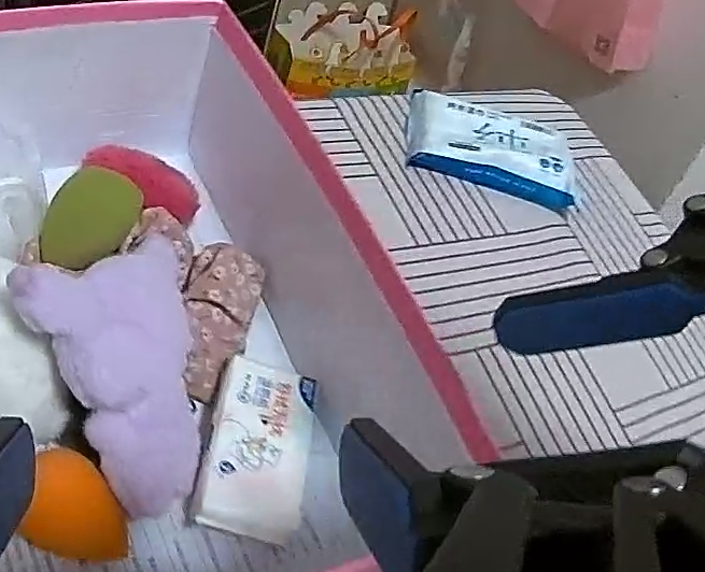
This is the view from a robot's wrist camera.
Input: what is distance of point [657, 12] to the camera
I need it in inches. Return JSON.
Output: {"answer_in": 40.8}
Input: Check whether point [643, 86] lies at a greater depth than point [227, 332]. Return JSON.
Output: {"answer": true}
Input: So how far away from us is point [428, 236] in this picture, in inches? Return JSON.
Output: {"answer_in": 19.4}
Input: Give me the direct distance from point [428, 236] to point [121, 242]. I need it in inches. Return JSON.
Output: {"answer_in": 8.0}
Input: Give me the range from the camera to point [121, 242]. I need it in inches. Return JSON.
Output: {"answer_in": 14.2}
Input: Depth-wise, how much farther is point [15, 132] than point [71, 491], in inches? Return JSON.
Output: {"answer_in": 4.1}
